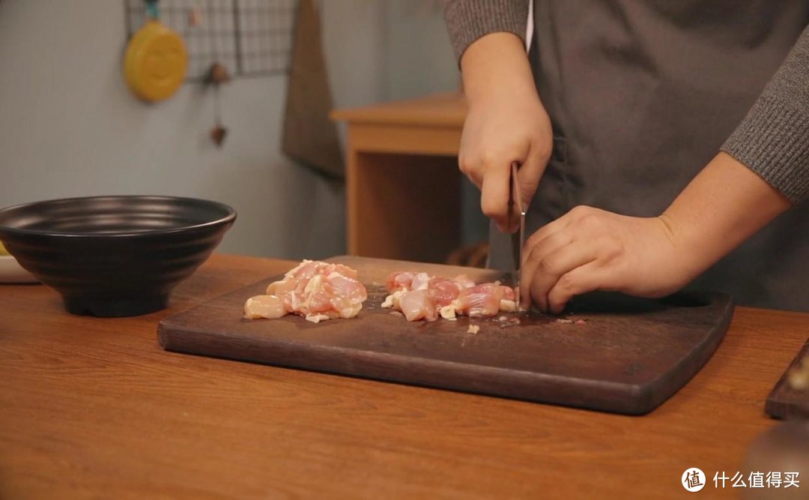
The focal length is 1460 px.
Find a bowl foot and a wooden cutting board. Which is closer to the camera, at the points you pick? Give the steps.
Bowl foot: at (114, 306), depth ≈ 127.1 cm
Wooden cutting board: at (485, 357), depth ≈ 109.6 cm
Compare the depths: 109.6 < 127.1
Answer: wooden cutting board
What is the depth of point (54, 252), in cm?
121.8
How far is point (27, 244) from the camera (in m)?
1.22
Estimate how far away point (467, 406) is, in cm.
105.7
